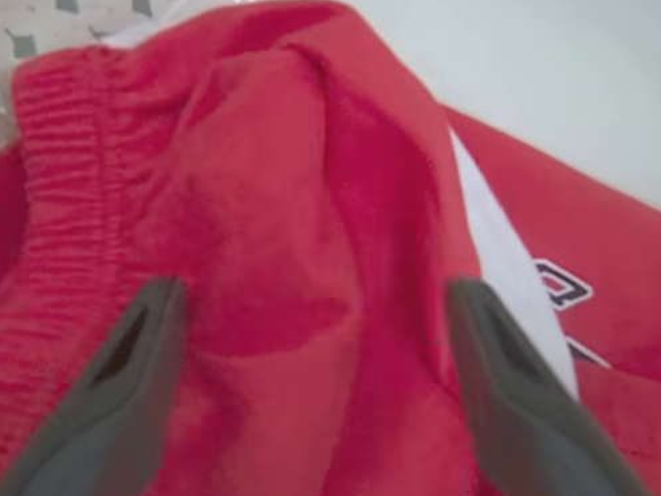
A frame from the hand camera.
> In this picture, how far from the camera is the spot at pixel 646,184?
0.153 m
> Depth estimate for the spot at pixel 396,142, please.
0.118 m
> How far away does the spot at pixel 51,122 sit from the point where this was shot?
0.122 m
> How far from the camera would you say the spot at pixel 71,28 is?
0.129 m
